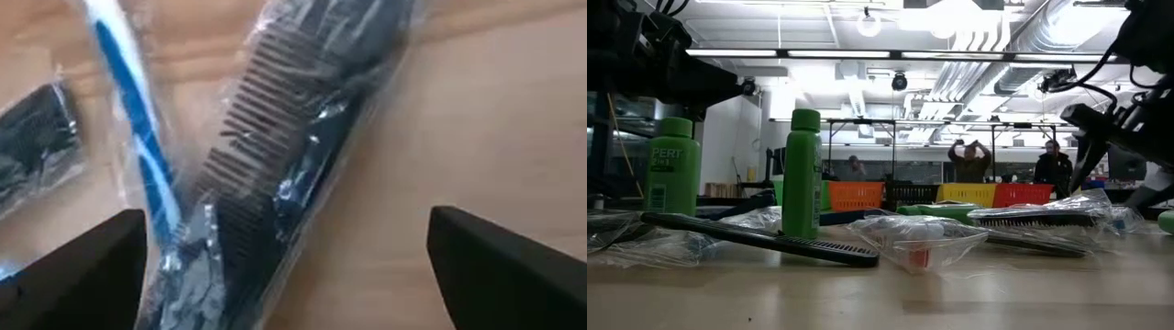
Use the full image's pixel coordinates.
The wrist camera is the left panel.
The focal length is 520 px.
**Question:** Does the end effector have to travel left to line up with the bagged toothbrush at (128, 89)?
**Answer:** yes

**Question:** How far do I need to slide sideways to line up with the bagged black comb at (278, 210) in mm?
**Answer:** left 3 millimeters

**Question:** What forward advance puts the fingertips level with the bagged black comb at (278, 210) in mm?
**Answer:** approximately 17 millimeters

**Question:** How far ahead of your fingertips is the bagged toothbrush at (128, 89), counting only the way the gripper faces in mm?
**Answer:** approximately 56 millimeters

